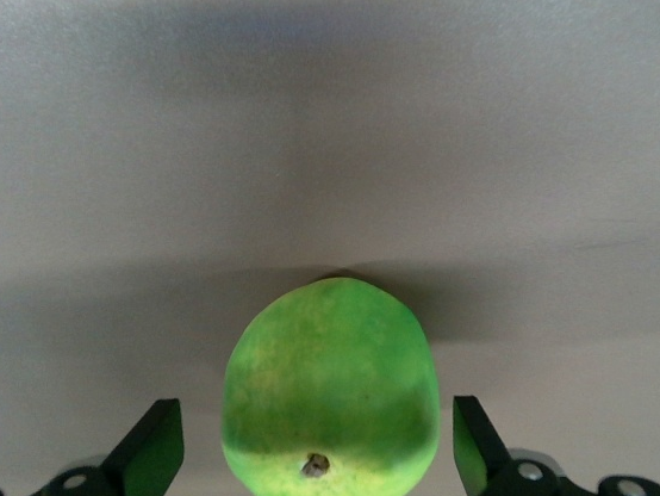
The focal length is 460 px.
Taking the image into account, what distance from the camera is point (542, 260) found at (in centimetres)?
17.4

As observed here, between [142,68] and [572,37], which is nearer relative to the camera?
[572,37]

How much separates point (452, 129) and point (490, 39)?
0.030m

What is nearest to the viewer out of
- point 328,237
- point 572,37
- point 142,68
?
point 572,37

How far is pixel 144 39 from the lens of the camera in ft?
0.499

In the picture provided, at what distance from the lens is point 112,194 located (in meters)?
0.182

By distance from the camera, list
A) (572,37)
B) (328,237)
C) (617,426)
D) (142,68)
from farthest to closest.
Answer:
(617,426)
(328,237)
(142,68)
(572,37)

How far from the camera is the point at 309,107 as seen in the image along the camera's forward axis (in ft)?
0.514

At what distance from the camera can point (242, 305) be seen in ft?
0.659

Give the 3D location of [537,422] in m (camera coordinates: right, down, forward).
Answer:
(0.098, 0.082, 0.214)

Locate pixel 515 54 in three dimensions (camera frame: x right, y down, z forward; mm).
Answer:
(58, -61, 141)

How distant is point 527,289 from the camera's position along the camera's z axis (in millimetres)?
181

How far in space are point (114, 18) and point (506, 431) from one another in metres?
0.235

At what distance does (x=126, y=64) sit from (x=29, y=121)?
4.6 centimetres

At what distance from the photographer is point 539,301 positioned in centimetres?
18.2

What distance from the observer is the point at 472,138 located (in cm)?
15.5

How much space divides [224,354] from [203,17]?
14.1 centimetres

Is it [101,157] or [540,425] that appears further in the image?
[540,425]

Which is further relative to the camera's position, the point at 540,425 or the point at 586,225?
the point at 540,425

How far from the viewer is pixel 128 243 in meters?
0.192

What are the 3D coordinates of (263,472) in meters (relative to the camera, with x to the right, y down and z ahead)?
(-0.021, 0.070, 0.146)

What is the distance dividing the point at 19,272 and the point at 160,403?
0.357ft

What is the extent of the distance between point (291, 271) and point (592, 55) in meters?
0.130
